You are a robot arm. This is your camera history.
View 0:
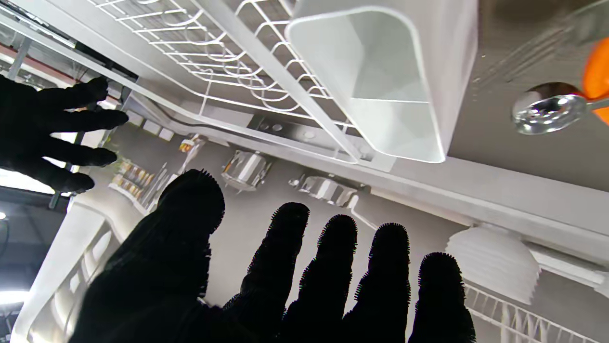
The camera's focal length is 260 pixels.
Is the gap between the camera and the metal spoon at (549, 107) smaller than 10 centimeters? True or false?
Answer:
False
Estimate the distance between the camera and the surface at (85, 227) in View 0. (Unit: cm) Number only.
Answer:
83.3
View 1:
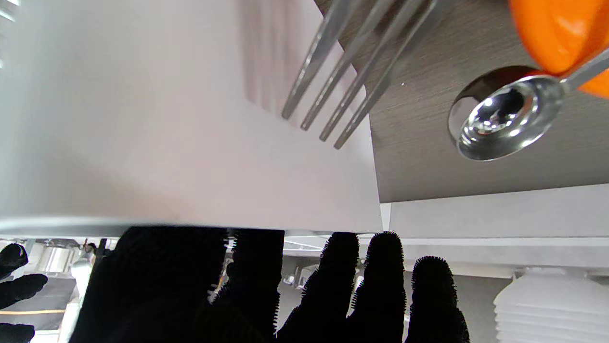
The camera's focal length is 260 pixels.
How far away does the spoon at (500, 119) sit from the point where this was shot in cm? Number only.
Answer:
9.0
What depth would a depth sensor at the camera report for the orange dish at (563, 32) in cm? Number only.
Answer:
6.9
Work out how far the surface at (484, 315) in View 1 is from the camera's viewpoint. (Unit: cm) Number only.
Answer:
27.9
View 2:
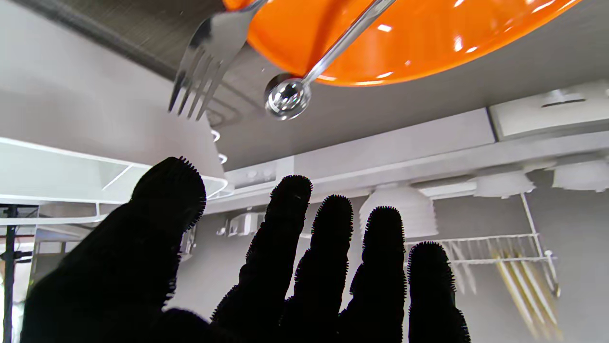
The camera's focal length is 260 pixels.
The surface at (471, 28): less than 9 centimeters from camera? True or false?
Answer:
False
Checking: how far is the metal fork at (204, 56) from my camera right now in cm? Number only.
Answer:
12.7
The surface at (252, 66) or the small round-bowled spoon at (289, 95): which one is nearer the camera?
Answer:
small round-bowled spoon at (289, 95)
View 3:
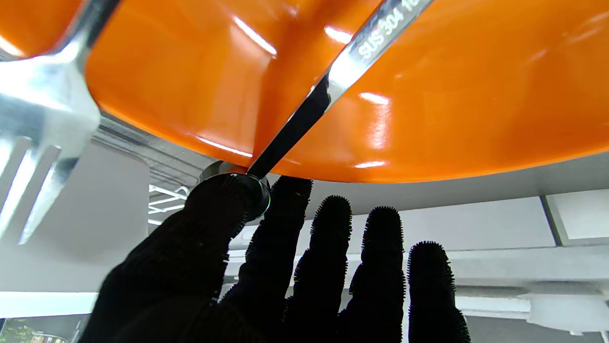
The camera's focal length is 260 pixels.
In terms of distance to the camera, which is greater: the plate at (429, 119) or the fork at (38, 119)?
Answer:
plate
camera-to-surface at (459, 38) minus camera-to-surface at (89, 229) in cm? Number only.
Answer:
-4.1
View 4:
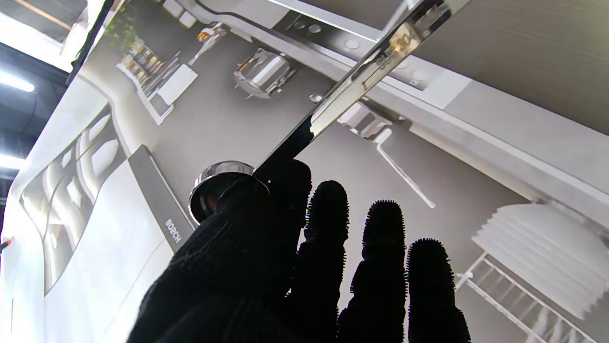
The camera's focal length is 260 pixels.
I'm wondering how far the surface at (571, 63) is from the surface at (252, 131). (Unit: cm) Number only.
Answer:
39.4
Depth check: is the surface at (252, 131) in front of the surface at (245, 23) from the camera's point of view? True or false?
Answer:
True
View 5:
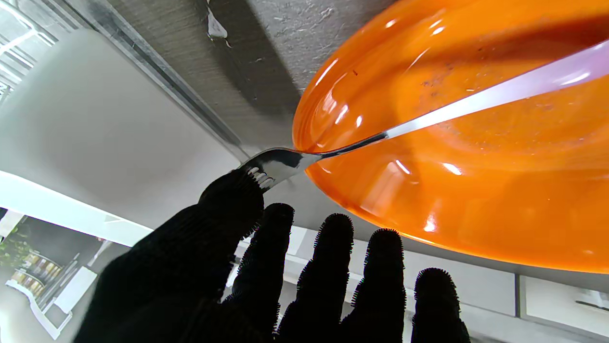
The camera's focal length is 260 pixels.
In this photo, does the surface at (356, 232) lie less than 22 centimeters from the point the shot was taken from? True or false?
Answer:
False
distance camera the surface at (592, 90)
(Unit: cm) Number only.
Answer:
10.6
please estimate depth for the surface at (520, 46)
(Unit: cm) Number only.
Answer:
10.1
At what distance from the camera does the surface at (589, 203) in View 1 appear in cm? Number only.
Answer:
27.2
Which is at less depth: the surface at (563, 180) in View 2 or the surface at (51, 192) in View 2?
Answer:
surface at (51, 192) in View 2
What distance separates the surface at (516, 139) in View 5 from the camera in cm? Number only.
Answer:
13.6
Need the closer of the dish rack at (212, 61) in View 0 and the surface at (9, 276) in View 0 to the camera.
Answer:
dish rack at (212, 61) in View 0
